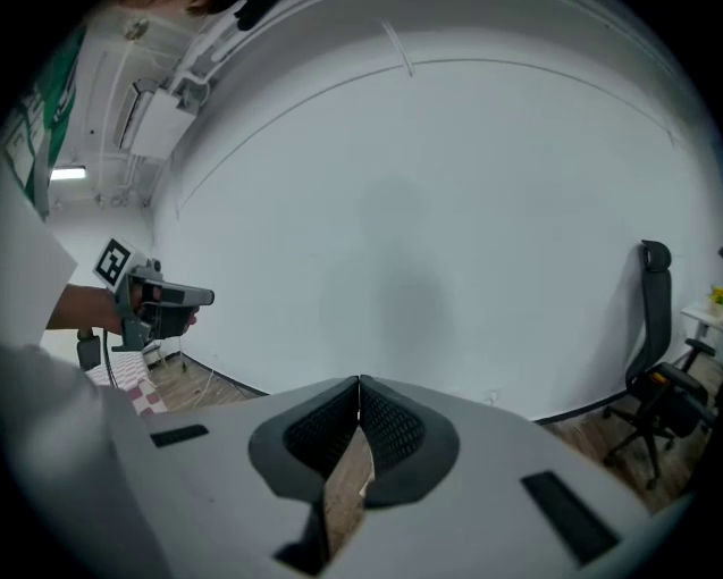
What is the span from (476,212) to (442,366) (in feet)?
2.28

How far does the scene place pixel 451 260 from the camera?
0.64 m

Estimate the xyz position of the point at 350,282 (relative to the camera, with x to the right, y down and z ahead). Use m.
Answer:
(-0.054, -0.035, 0.804)

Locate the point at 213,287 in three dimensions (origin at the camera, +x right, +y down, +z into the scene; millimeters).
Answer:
(-1290, -21, 1228)

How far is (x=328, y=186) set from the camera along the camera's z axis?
741 millimetres

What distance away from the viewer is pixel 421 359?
2.512ft

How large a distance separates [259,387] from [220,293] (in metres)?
0.91

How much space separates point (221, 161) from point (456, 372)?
2.13 m

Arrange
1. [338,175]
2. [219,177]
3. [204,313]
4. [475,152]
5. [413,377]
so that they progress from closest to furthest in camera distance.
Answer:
1. [475,152]
2. [338,175]
3. [413,377]
4. [219,177]
5. [204,313]

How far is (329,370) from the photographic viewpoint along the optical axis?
37.96 inches

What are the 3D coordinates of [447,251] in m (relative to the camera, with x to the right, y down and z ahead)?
(0.347, -0.154, 0.641)

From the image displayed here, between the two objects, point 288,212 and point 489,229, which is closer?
point 489,229

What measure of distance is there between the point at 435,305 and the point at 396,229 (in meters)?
0.36

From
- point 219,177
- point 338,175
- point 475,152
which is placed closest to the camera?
point 475,152

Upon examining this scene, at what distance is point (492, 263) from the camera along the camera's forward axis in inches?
23.23

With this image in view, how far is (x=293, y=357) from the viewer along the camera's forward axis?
41.00 inches

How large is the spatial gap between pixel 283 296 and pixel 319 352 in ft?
1.29

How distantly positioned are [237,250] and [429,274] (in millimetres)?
1203

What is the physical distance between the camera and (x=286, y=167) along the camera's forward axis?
2.580 feet

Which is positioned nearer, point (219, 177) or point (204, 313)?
point (219, 177)

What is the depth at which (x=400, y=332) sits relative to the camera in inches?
30.50

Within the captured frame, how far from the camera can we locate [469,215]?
1.913ft

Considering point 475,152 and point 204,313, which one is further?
point 204,313
